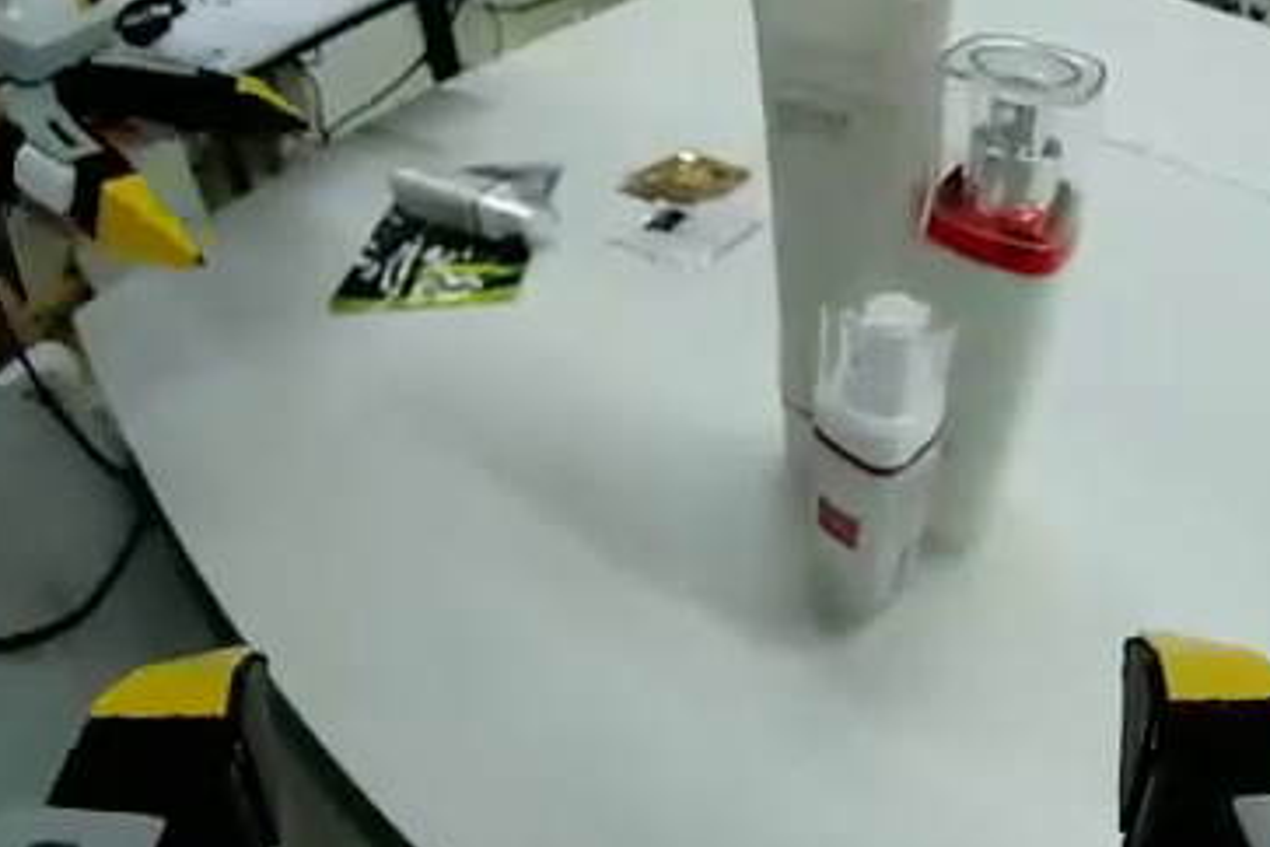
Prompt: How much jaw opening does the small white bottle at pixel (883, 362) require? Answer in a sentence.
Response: It's about 3.1 centimeters across.

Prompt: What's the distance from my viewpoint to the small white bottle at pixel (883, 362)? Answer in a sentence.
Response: It's 16.6 centimeters away.

